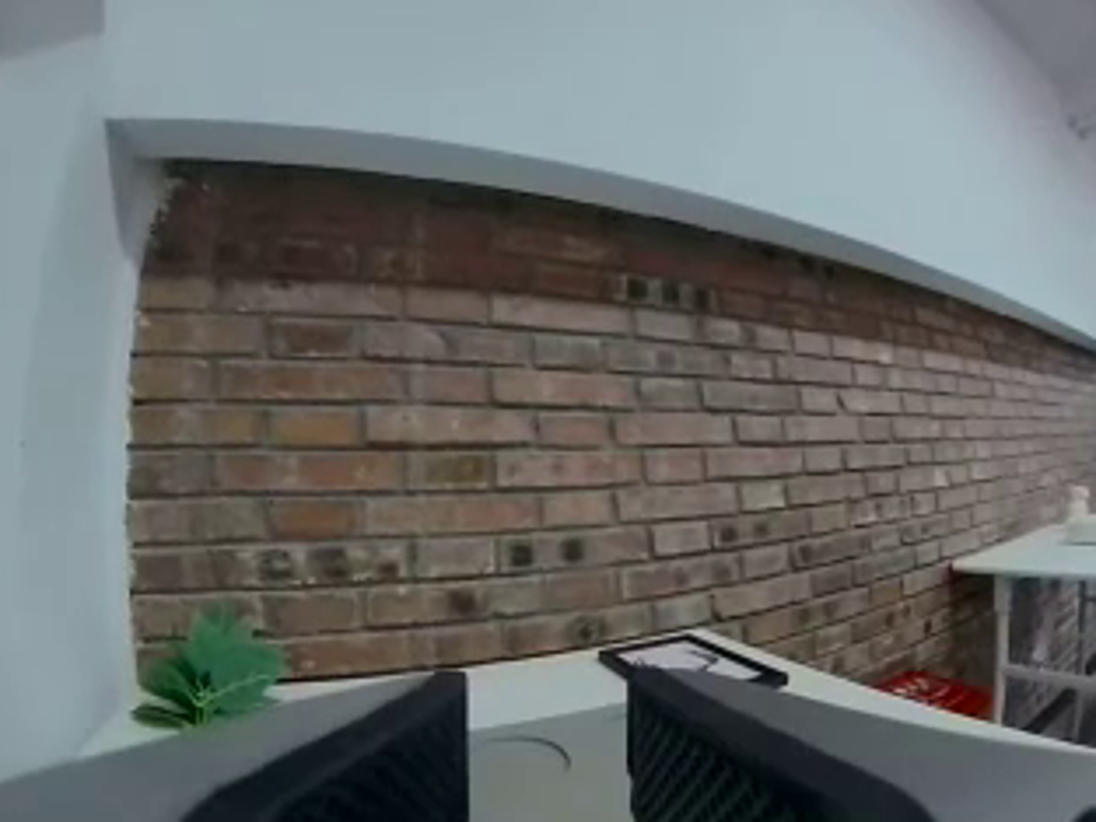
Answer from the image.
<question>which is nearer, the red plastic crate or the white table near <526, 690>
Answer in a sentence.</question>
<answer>In the comparison between the red plastic crate and the white table near <526, 690>, the closer to the camera is the white table.</answer>
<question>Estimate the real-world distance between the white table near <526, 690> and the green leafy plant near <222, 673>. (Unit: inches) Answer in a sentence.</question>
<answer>Measured point to point, the white table near <526, 690> and the green leafy plant near <222, 673> are 13.3in apart.</answer>
